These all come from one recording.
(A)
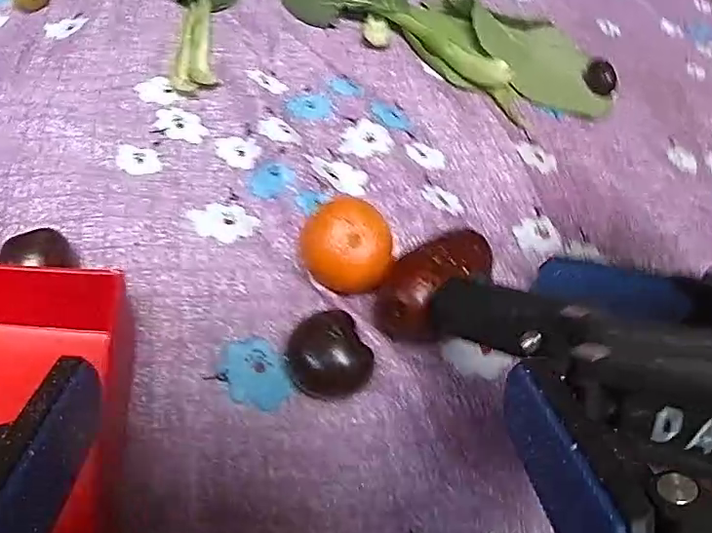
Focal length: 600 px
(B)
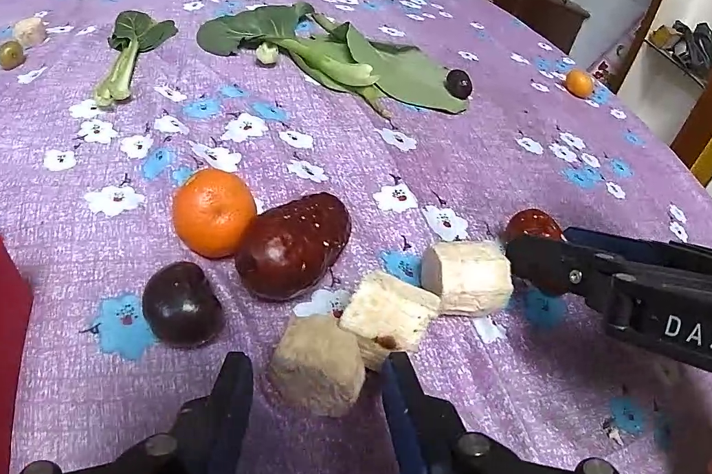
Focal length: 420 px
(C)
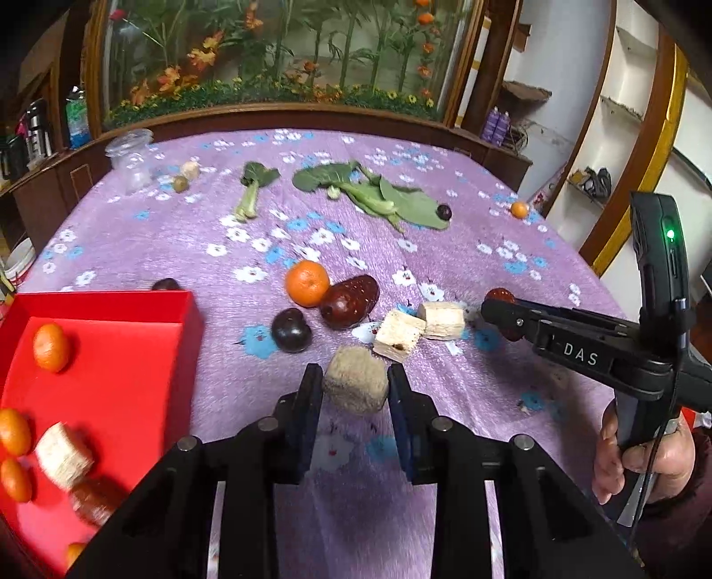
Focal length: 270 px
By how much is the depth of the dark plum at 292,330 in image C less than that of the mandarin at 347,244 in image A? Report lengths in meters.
0.035 m
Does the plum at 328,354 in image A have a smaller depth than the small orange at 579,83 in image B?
Yes
